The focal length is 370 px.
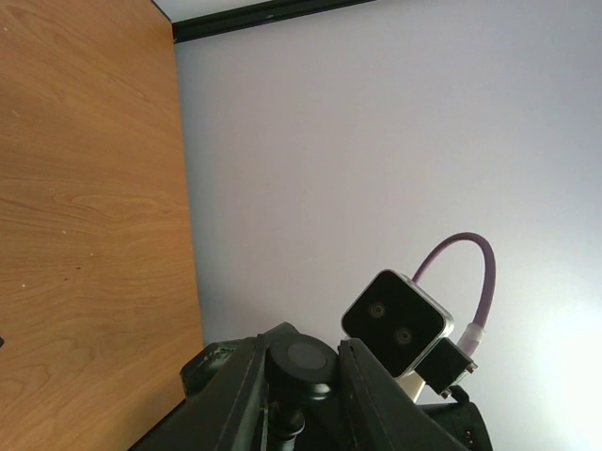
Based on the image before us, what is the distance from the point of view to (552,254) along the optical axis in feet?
2.167

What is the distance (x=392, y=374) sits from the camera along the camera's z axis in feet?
0.593

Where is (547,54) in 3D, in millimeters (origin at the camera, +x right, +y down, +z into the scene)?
(462, -317, 672)

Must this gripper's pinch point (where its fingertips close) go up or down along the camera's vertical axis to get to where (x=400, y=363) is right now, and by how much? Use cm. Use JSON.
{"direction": "down", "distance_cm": 3.2}

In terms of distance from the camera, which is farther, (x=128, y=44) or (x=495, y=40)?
(x=495, y=40)

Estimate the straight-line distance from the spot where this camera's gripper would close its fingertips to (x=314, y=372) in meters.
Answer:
0.012

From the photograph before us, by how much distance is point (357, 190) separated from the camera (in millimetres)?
728

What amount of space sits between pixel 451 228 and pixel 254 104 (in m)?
0.469

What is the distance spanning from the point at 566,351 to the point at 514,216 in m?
0.258

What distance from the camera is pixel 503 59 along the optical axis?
0.686 metres

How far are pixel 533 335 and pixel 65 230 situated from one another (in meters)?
0.761

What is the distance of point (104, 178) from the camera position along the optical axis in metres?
0.484

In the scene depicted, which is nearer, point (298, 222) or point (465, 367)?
point (465, 367)

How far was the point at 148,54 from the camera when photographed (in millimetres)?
632

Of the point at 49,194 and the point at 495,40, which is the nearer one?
the point at 49,194

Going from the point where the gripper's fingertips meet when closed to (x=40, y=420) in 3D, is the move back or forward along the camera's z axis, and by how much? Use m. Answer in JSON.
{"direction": "forward", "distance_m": 0.258}

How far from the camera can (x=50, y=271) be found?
383 millimetres

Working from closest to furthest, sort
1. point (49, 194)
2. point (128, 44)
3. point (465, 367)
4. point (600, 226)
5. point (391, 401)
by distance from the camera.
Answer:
point (391, 401) → point (465, 367) → point (49, 194) → point (128, 44) → point (600, 226)

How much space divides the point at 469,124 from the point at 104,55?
628 mm

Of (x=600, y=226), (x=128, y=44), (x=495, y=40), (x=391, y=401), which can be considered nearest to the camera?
(x=391, y=401)

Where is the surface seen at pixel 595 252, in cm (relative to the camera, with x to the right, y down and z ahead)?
(52.9, 4.6, 64.7)

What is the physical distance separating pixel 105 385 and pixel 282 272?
38.0 centimetres

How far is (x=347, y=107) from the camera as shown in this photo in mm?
738

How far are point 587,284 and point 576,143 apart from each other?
10.01 inches

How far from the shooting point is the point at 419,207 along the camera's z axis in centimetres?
70.7

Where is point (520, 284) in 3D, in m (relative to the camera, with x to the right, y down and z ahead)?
(0.409, 0.106, 0.670)

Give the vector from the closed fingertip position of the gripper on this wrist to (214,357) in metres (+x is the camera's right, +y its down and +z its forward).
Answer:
(-0.029, 0.009, 0.026)
